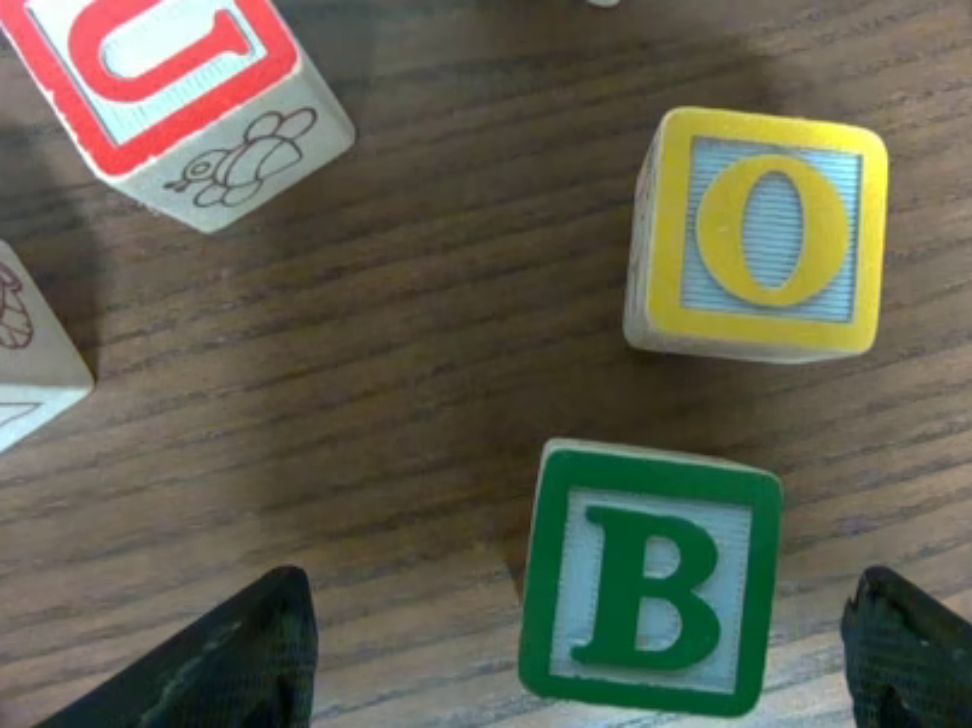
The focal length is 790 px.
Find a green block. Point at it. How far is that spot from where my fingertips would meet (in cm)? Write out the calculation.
Where the fingertips would meet: pixel (567, 615), depth: about 9.5 cm
Green block: pixel (652, 562), depth: about 9.6 cm
Forward = object depth - fingertip depth = 9.6 - 9.5 = 0.1 cm
Right of the fingertips: about 1.0 cm
Down from the fingertips: about -0.6 cm
Total distance = sqrt(forward^2 + right^2 + down^2) = sqrt(0.1^2 + 1.0^2 + (-0.6)^2) = 1.2 cm
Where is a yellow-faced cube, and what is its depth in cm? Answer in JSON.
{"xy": [758, 213], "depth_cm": 10.1}
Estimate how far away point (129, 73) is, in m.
0.099
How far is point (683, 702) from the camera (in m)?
0.096
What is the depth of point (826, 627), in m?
0.128
